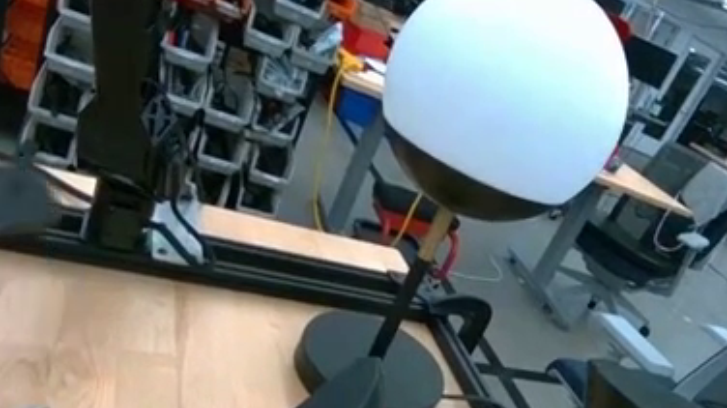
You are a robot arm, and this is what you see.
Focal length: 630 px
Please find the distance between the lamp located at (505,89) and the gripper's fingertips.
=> 37.2 centimeters
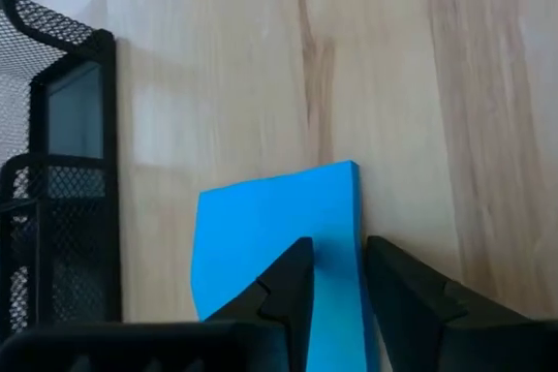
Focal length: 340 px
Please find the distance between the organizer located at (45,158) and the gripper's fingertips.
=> 15.1 centimeters
